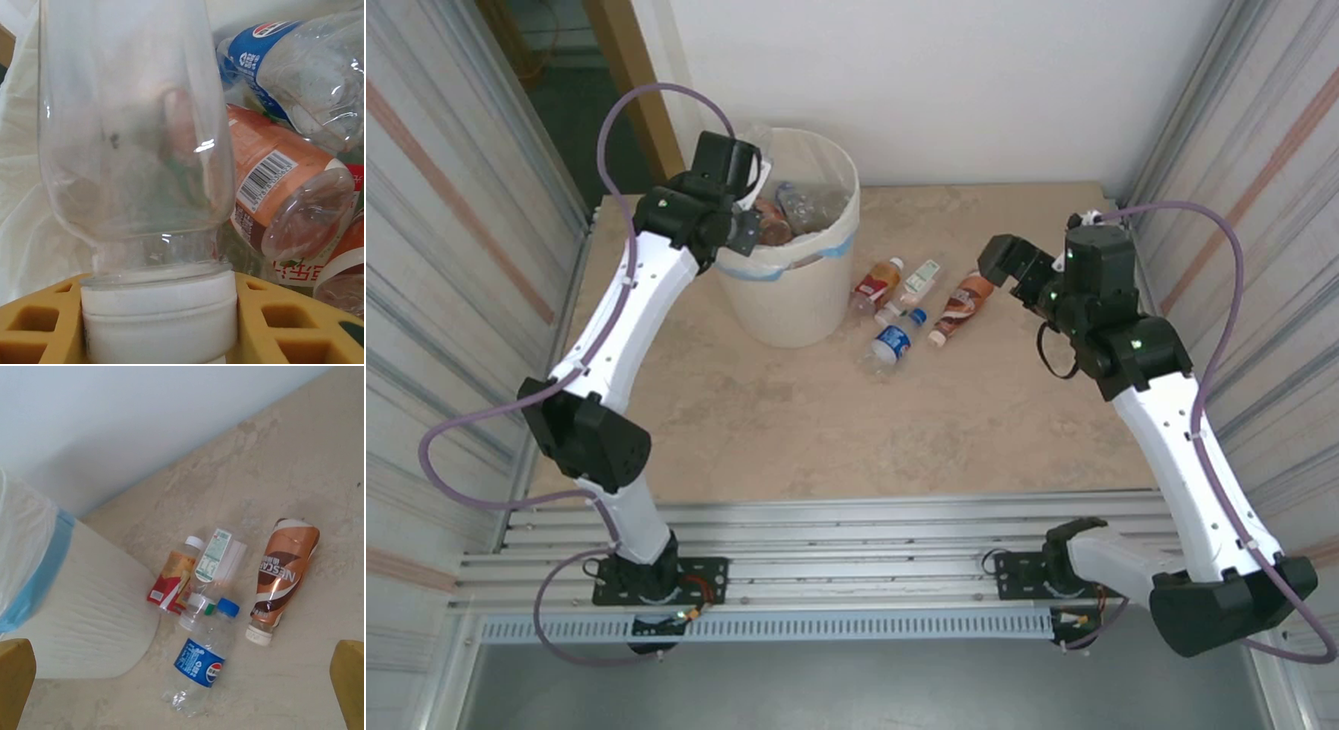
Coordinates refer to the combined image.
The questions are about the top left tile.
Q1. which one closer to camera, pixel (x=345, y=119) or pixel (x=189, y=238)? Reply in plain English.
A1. Pixel (x=189, y=238) is the nearer one.

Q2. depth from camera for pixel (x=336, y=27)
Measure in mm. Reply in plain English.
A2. It's about 134 mm away.

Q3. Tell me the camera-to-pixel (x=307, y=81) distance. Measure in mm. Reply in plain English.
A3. I'd estimate 136 mm.

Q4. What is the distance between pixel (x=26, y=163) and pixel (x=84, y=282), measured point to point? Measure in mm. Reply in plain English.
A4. That's roughly 93 mm.

